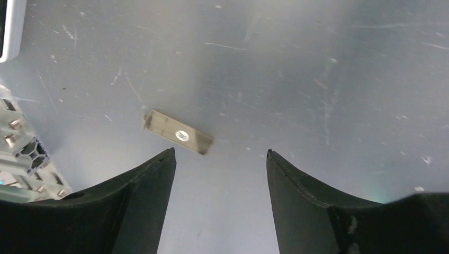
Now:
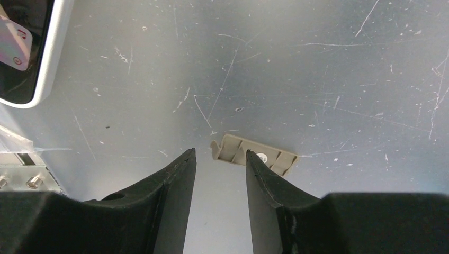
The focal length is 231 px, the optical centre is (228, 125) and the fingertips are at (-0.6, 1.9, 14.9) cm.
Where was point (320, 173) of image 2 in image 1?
[236, 158]
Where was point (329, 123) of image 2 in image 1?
[236, 114]
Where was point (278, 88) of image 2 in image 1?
[190, 77]
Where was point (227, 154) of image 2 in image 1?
[157, 128]
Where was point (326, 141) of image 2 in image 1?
[237, 130]
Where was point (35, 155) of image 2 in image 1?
[13, 102]
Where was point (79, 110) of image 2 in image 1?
[42, 71]
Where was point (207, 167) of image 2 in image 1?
[142, 136]
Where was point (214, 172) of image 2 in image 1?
[148, 141]
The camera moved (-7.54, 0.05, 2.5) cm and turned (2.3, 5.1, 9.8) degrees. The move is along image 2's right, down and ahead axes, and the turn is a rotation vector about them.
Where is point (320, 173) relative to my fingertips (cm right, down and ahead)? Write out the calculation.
In image 1: (236, 158)
Lens distortion: small
Without the rotation = (236, 158) rotated by (-2.3, -5.1, -9.8) degrees = (222, 167)
Disparity in x = 222 - 320 = -98 px
Pixels from centre = 222 - 228 = -6 px
Depth = (focal length · move right - pixels from centre · move ahead) / disparity = (231 · (-7.54) - (-6) · 2.5) / (-98) = (-1741.74 - (-15)) / (-98) = -1726.74 / (-98) = 17.6 cm
Right of the camera = (x - centre x) · depth / focal length = (320 - 228) · 17.6 / 231 = 7.0 cm
Down from the camera = (y - centre y) · depth / focal length = (173 - 125) · 17.6 / 231 = 3.7 cm
Offset = (right, down, depth) - fingertips = (7.0, 3.7, 17.6) - (-0.6, 1.9, 14.9) = (7.6, 1.8, 2.7) cm
Between the fingers? no
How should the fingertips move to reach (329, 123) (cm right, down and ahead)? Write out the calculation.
In image 1: (236, 114)
Lens distortion: small
Without the rotation = (236, 114) rotated by (-2.3, -5.1, -9.8) degrees = (214, 124)
Disparity in x = 214 - 329 = -115 px
Pixels from centre = 214 - 228 = -14 px
Depth = (focal length · move right - pixels from centre · move ahead) / disparity = (231 · (-7.54) - (-14) · 2.5) / (-115) = (-1741.74 - (-35)) / (-115) = -1706.74 / (-115) = 14.8 cm
Right of the camera = (x - centre x) · depth / focal length = (329 - 228) · 14.8 / 231 = 6.5 cm
Down from the camera = (y - centre y) · depth / focal length = (123 - 125) · 14.8 / 231 = -0.1 cm
Offset = (right, down, depth) - fingertips = (6.5, -0.1, 14.8) - (-0.6, 1.9, 14.9) = (7.1, -2.0, -0.1) cm
Between the fingers? no
